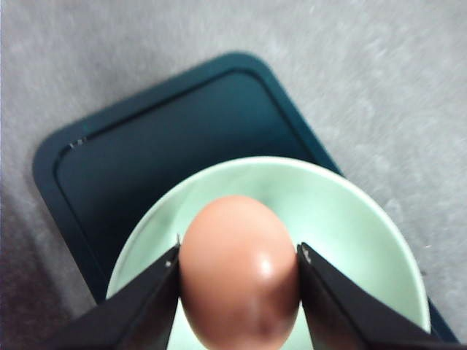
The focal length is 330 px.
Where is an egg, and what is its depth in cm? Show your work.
Position in the image: (241, 293)
Edges: (180, 276), (298, 270)
Size in the image = √((298 − 180)² + (276 − 270)²) = 118 px
Real size ≈ 3.9 cm
Distance = focal length × real size ÷ size in the image = 330 × 3.9 ÷ 118 = 10.9 cm
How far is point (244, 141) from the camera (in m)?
0.22
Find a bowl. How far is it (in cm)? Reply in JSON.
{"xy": [326, 213], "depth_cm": 17.5}
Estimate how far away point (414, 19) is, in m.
0.27
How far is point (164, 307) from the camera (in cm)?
10.0
